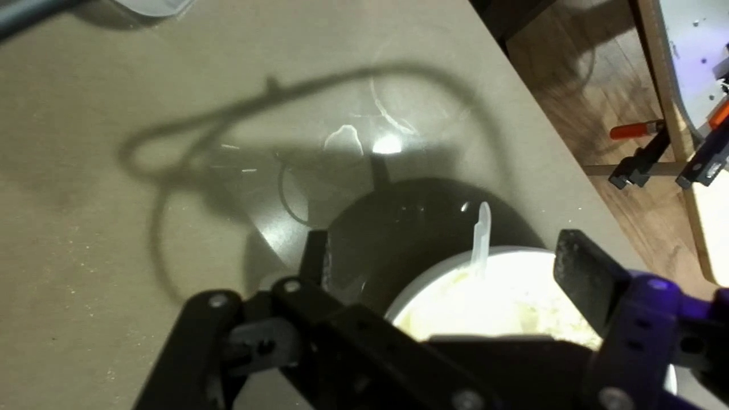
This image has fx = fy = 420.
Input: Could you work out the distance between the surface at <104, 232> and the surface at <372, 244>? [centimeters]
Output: Straight line: 17 cm.
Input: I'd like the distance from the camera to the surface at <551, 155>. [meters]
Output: Around 0.28 m.
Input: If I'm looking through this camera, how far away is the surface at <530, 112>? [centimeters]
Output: It's roughly 27 cm from the lens.
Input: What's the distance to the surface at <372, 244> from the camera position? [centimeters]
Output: The depth is 28 cm.
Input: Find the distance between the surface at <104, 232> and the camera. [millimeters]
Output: The depth is 266 mm.
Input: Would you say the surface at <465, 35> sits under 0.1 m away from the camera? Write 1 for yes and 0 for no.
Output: 0
